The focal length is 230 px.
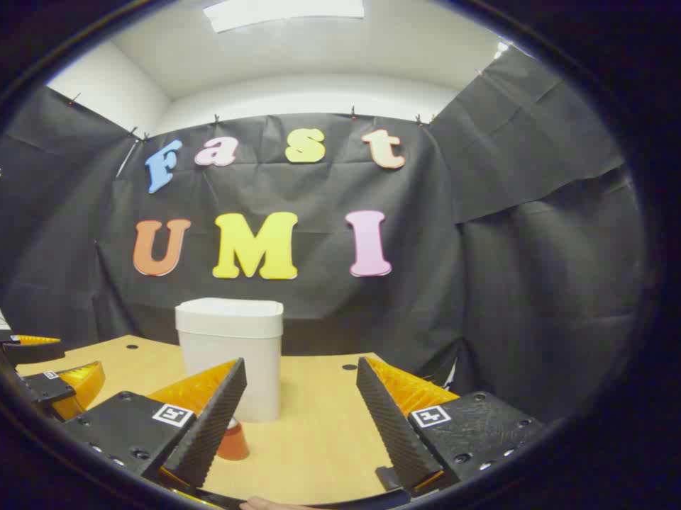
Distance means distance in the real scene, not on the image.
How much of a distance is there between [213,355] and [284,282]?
1.815 ft

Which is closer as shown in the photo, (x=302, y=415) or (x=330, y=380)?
(x=302, y=415)

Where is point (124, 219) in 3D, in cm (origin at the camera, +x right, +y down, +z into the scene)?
(-108.7, -23.0, 73.8)

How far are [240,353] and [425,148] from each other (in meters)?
1.217

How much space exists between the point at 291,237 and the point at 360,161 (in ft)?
1.738

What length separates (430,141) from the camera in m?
0.994

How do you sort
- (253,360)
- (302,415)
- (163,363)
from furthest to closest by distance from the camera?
1. (163,363)
2. (302,415)
3. (253,360)

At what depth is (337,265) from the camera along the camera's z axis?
34.60 inches

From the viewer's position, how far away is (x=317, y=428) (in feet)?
1.102

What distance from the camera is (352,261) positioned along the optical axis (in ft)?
2.896

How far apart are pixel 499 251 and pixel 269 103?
1.590 m

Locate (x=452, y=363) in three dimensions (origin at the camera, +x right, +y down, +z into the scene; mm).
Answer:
(537, 546, 833)

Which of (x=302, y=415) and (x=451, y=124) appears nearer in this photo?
(x=302, y=415)

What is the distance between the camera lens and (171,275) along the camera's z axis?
29.89 inches

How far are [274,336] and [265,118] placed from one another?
1251mm

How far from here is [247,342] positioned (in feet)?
1.081

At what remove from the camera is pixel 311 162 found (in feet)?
3.197

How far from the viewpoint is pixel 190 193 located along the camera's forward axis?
850 mm

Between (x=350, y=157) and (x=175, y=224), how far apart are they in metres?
0.895

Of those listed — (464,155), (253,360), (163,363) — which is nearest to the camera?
(253,360)

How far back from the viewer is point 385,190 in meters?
0.945

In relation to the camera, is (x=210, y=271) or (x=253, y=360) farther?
(x=210, y=271)

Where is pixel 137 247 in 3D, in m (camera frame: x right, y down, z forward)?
(-0.947, -0.053, 0.740)
